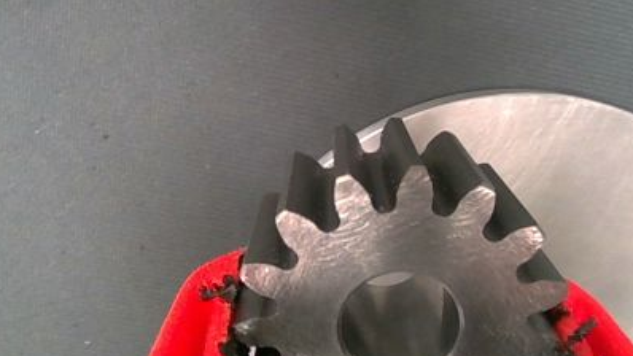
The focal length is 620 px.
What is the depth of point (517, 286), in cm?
7.6
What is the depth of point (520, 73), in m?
0.140
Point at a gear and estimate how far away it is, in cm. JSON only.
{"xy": [396, 310], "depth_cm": 8.7}
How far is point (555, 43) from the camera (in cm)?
14.0
